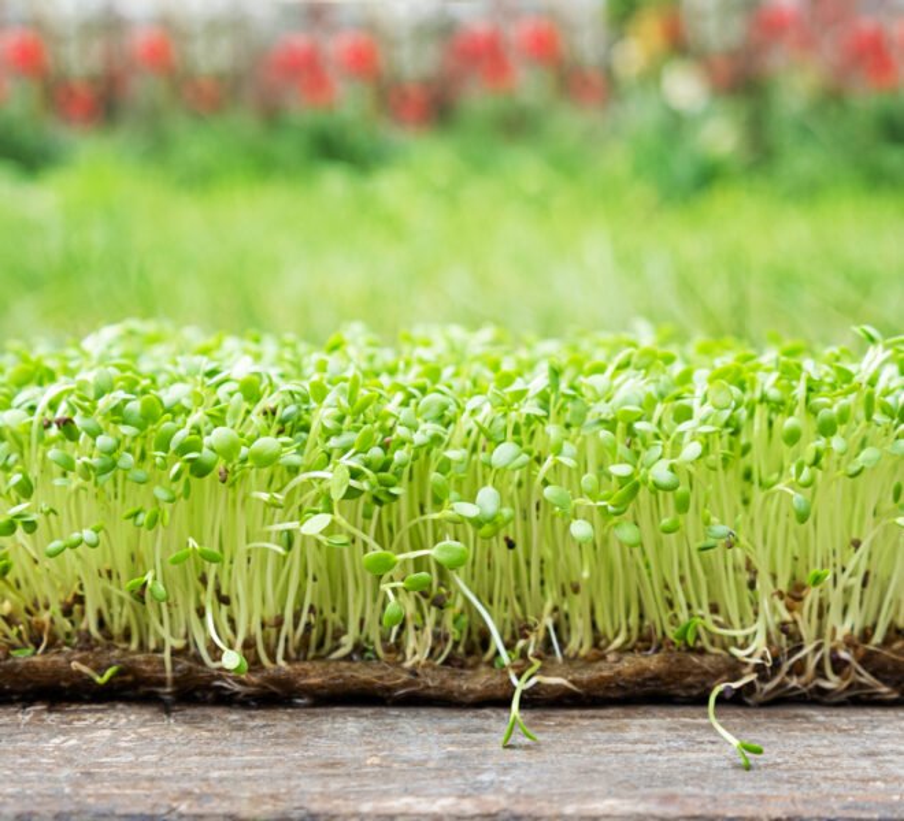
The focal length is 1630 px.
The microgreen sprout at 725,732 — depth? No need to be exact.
0.28m.
